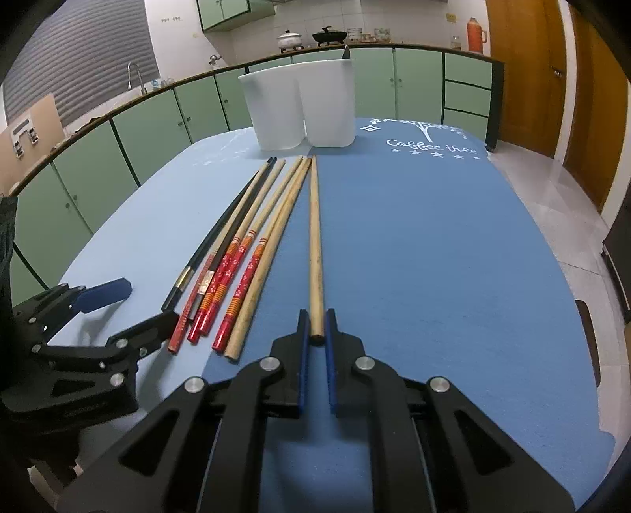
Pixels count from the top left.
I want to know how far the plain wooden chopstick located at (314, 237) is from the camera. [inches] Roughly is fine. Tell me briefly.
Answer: 7 inches.
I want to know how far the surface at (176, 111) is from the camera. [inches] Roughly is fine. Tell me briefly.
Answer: 47 inches.
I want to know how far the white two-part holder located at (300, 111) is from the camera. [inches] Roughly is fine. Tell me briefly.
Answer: 11 inches.
